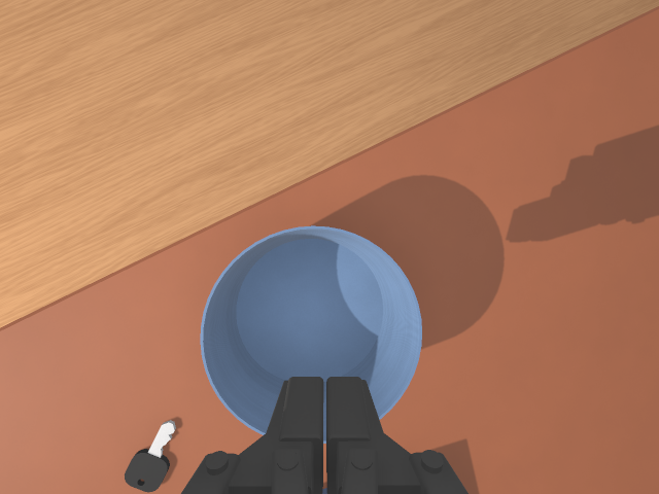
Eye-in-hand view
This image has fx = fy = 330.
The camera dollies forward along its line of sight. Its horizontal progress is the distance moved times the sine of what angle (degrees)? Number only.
6

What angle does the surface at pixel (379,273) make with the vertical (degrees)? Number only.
8

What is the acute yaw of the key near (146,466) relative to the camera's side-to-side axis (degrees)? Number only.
63

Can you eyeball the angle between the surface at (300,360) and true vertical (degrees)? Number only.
90

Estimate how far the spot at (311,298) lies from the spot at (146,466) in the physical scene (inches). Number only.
5.2

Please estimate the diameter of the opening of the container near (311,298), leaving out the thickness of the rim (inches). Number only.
3.8

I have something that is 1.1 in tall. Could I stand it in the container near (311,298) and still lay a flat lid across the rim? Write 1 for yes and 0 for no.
1

